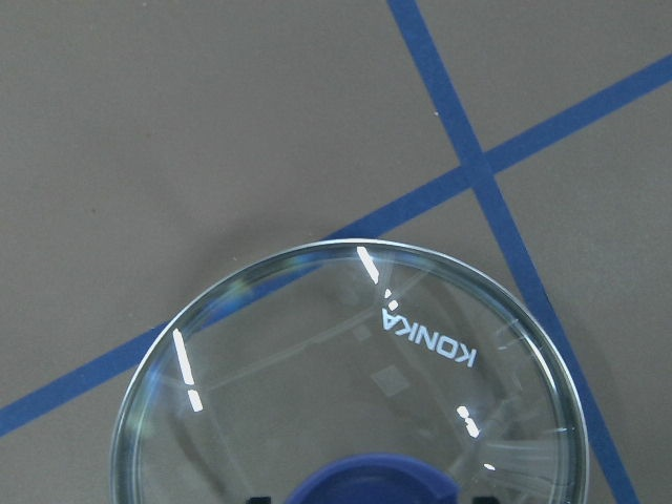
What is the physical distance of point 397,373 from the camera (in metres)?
0.21

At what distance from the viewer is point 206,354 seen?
20.3 cm

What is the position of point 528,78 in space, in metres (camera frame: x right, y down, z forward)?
(0.079, -0.072, 0.200)

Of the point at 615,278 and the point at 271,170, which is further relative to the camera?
the point at 615,278

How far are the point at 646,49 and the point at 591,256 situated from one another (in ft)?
0.29

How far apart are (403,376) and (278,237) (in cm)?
8.0

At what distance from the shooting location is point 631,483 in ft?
0.75

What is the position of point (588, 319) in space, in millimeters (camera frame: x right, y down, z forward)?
(113, 29, 217)

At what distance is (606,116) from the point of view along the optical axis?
0.673 feet

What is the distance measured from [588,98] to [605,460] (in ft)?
0.54

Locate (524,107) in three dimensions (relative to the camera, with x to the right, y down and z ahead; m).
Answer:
(0.078, -0.061, 0.201)

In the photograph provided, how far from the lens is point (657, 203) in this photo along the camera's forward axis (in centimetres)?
21.3

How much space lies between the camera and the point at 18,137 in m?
0.18

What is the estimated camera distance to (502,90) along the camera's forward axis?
0.655 ft

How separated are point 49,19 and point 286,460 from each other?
0.20m

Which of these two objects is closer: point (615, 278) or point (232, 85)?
point (232, 85)

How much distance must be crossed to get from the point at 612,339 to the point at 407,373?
95 mm

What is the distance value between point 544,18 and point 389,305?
13.3 centimetres

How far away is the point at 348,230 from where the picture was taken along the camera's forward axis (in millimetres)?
202

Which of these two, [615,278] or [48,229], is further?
[615,278]

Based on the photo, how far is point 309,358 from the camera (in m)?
0.21
